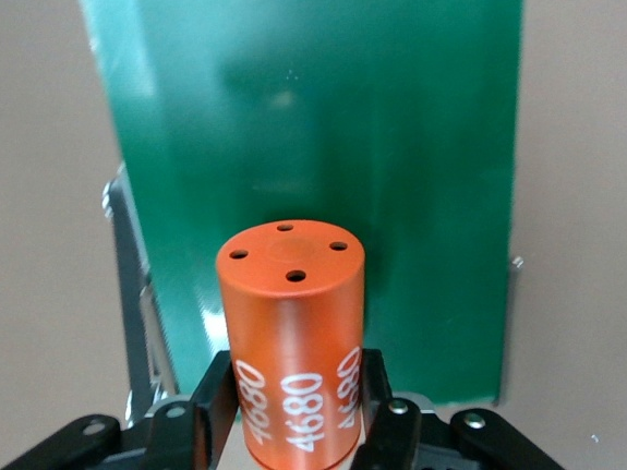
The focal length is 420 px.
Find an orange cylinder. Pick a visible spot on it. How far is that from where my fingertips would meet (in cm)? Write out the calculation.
Where the fingertips would meet: pixel (299, 372), depth ≈ 16.4 cm
Orange cylinder: pixel (290, 274), depth ≈ 12.0 cm
Forward = object depth - fingertip depth = 12.0 - 16.4 = -4.4 cm
Right of the fingertips ≈ 0.0 cm
Down from the fingertips ≈ -4.5 cm
Straight-line distance = √(forward² + right² + down²) = √((-4.4)² + 0.0² + (-4.5)²) = 6.3 cm
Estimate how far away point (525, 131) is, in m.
0.23
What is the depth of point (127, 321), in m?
0.20
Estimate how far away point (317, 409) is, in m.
0.13
